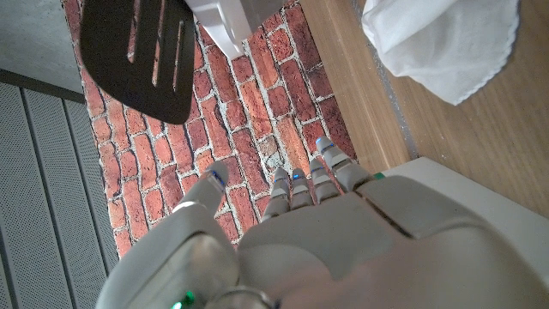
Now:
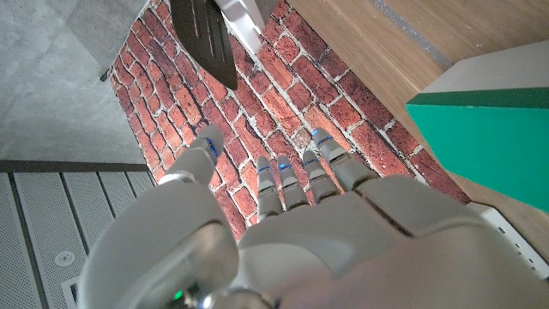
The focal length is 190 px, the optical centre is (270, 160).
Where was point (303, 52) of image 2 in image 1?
[295, 56]
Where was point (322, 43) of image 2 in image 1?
[317, 56]
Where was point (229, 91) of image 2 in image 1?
[206, 64]
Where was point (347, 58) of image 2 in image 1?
[334, 84]
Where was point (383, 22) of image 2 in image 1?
[375, 78]
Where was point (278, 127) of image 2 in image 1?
[248, 125]
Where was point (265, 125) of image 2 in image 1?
[235, 118]
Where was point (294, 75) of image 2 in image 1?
[280, 76]
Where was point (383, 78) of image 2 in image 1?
[359, 123]
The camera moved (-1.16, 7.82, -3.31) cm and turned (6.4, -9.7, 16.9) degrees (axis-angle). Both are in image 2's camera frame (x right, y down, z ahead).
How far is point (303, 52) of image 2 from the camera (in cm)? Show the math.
Same point in image 1: (295, 56)
Lens distortion: small, but non-square pixels can throw off triangulation
Depth by eye ≈ 64.5 cm
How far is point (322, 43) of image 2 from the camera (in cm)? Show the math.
Same point in image 1: (317, 56)
Lens distortion: small, but non-square pixels can throw off triangulation
Depth by eye ≈ 62.0 cm
